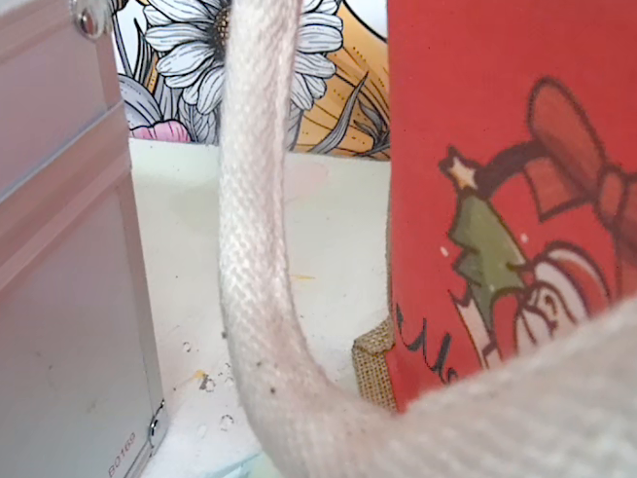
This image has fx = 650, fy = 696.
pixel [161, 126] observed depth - 468 millimeters
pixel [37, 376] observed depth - 161 millimeters
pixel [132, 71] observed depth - 453 millimeters
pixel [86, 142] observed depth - 169 millimeters
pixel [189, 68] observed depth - 447 millimeters
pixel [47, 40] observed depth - 149 millimeters
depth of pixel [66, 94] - 158 millimeters
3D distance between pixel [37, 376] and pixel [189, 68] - 316 millimeters
